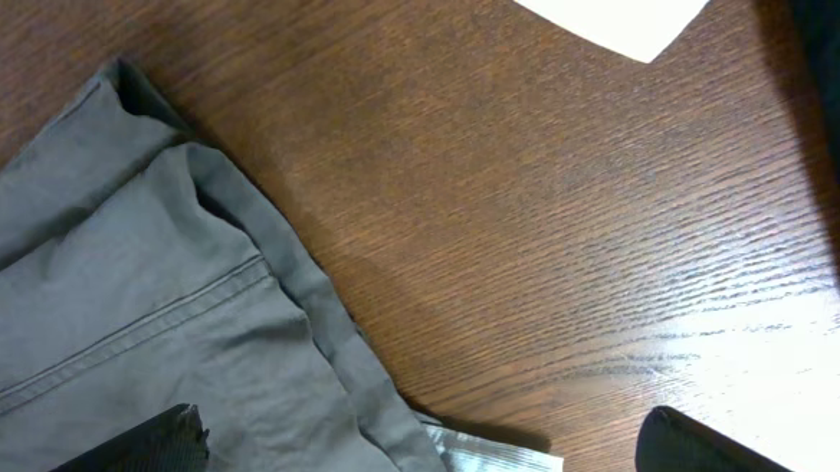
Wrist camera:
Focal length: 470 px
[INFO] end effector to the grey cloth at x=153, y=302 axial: 10.7 cm
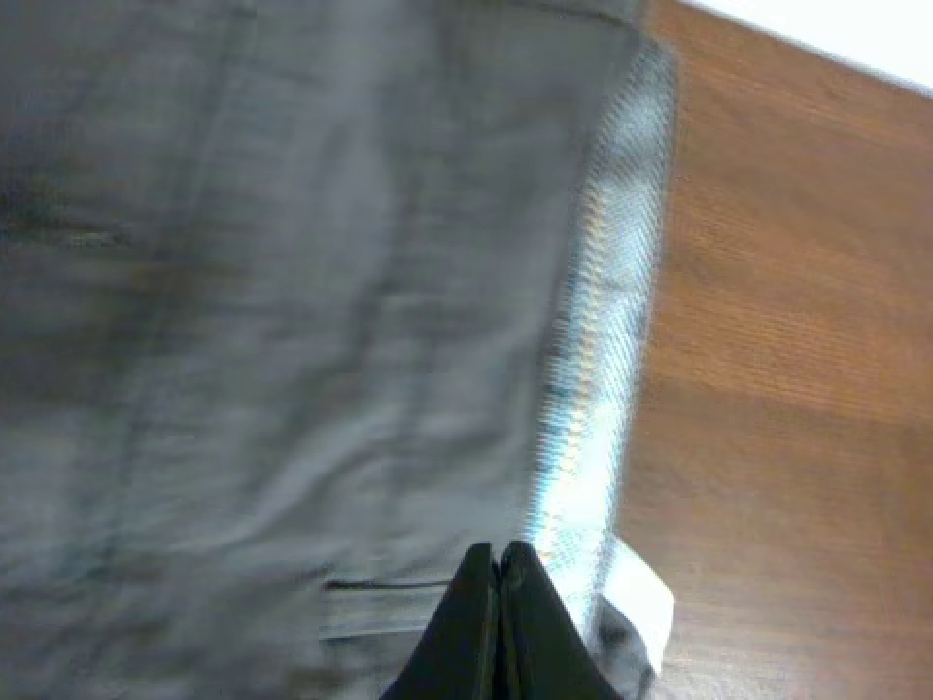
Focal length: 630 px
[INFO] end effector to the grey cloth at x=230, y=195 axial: 11.7 cm
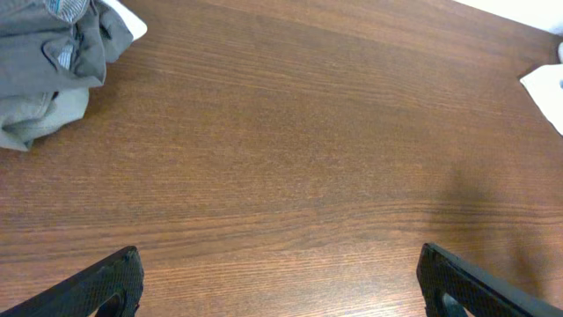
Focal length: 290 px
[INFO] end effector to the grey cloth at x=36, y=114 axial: 12.2 cm
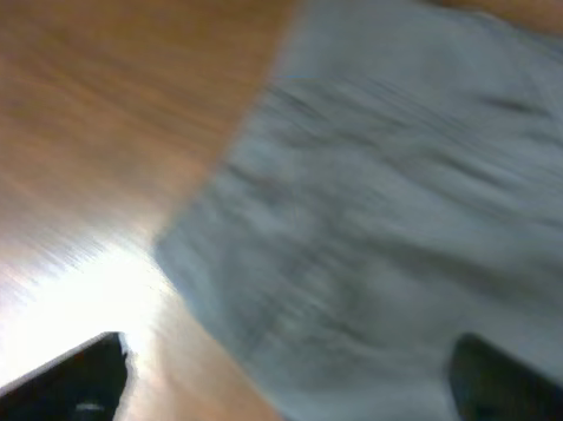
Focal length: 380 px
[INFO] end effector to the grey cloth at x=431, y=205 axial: 14.1 cm
